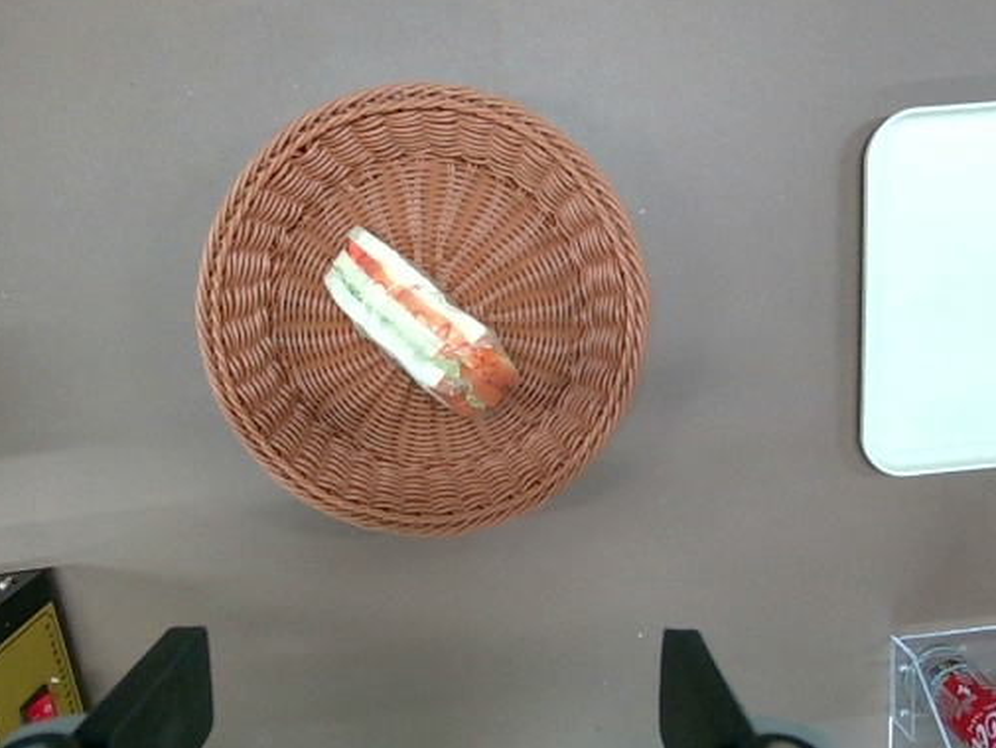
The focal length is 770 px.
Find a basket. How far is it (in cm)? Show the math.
Location: (478, 192)
Edges: (423, 85), (423, 533)
Span in pixels = 533 − 85 = 448 px
Real span ≈ 29.0 cm
Distance = focal length × real span ÷ span in pixels = 770 × 29.0 ÷ 448 = 49.8 cm
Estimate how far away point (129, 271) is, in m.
0.54
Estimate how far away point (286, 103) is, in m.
0.52
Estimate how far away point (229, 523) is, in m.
0.58
